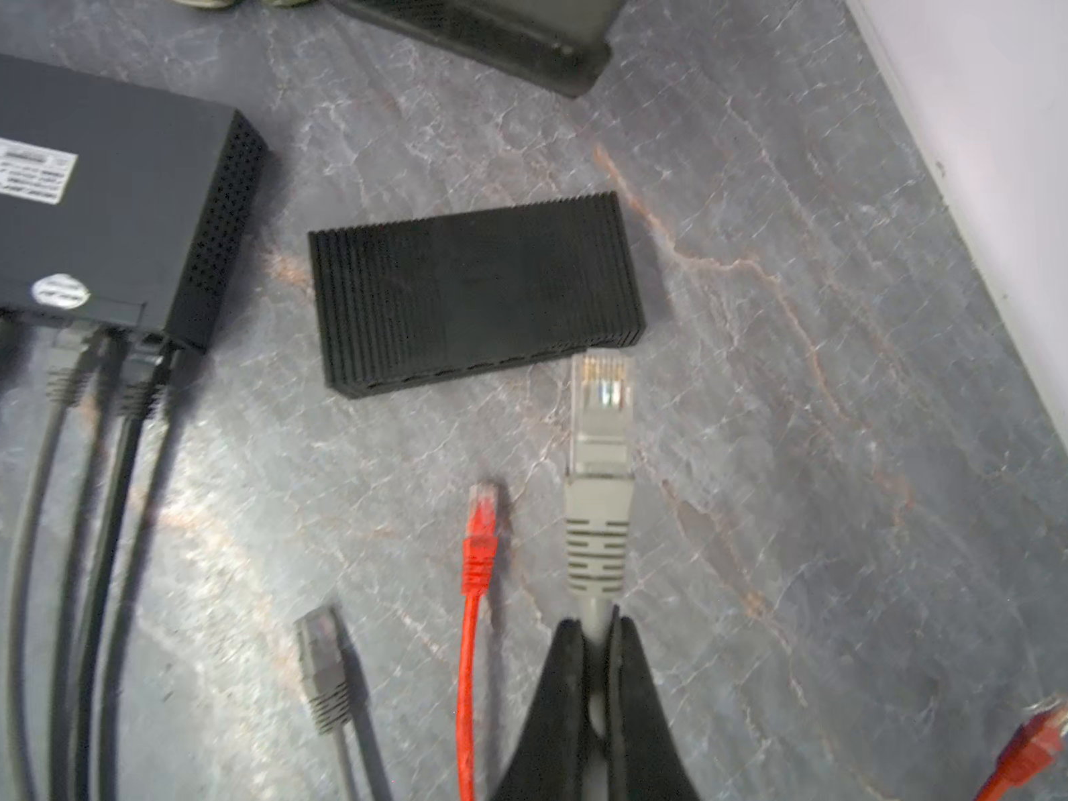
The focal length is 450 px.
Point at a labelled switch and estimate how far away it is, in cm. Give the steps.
Location: (78, 208)
Opposite edges: (55, 314), (106, 78)
Size in pixels = √((106 - 55)² + (314 - 78)²) = 241 px
Real size ≈ 10.0 cm
Depth = focal length · real size / size in pixels = 450 · 10.0 / 241 = 18.7 cm
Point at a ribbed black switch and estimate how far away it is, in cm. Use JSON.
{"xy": [476, 292], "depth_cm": 20.1}
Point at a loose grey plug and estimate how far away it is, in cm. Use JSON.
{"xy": [322, 669], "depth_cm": 18.3}
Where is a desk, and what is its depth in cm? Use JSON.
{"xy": [880, 453], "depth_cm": 24.2}
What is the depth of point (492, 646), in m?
0.202
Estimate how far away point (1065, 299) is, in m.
0.259
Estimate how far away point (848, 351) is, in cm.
25.0
